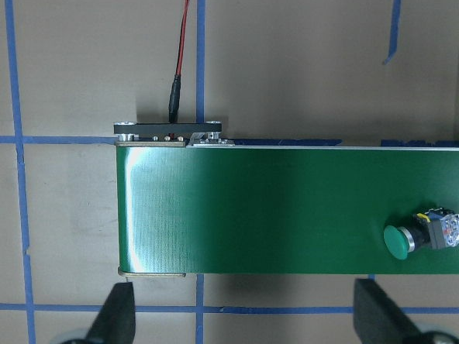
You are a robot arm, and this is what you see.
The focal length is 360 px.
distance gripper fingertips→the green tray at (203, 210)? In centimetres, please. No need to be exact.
I estimate 25cm.

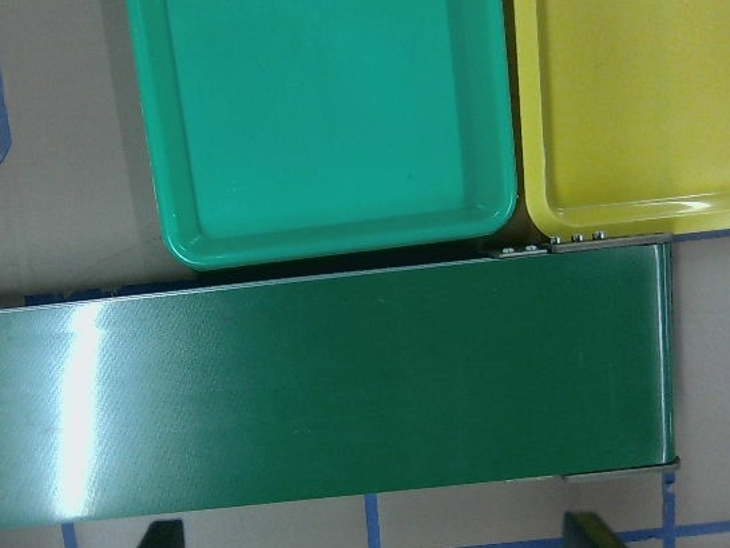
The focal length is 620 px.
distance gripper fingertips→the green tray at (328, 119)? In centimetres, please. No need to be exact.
I estimate 35cm.

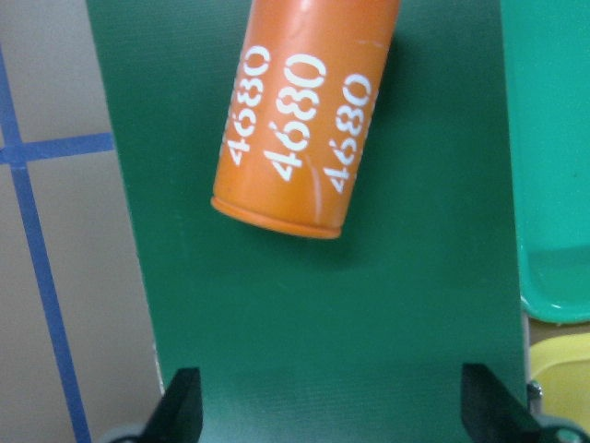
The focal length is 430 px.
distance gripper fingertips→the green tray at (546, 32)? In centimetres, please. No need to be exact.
I estimate 20cm.

